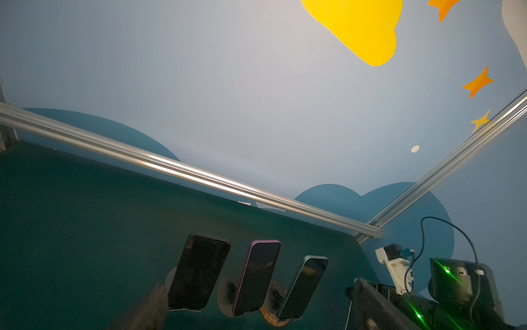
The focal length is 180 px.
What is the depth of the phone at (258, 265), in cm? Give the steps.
Real span ≈ 14.2 cm
Opposite edges: (244, 313), (267, 240)
Span in pixels = √((267 - 244)² + (313 - 240)²) = 77 px
Distance = focal length · real span / span in pixels = 180 · 14.2 / 77 = 33.2 cm
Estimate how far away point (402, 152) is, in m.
0.598
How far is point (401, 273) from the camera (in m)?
0.368
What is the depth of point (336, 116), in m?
0.497
